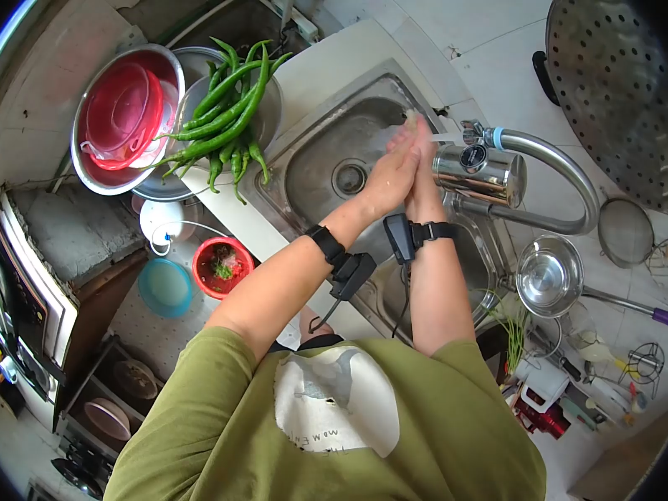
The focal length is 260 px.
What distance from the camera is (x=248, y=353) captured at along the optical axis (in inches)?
9.75

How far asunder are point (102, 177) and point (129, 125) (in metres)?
0.171

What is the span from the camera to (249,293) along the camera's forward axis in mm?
273

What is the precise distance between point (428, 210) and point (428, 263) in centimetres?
8.1

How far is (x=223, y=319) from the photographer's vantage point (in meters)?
0.258

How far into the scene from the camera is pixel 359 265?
33.5cm

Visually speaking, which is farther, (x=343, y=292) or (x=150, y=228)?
(x=150, y=228)

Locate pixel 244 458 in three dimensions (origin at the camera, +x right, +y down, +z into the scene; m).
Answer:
(-0.065, 0.153, 0.133)

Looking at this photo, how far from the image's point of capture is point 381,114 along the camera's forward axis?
0.522 meters

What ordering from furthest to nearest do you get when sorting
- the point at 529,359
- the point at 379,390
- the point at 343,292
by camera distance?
the point at 529,359 → the point at 343,292 → the point at 379,390

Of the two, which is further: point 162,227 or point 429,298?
point 162,227

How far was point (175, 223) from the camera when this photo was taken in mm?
831

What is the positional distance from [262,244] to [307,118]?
24.9 cm

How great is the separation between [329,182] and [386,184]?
0.317 m

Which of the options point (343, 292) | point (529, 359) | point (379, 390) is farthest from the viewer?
point (529, 359)

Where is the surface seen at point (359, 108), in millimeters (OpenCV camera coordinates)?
(62, -337, 541)

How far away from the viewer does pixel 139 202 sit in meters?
1.018

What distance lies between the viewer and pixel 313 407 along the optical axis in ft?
0.695

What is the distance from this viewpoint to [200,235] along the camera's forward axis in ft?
3.849

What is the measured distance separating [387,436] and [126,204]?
1.366 metres

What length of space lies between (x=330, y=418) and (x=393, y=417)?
0.220 feet

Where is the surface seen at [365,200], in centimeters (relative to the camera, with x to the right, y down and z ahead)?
(4.1, -6.6, 33.3)
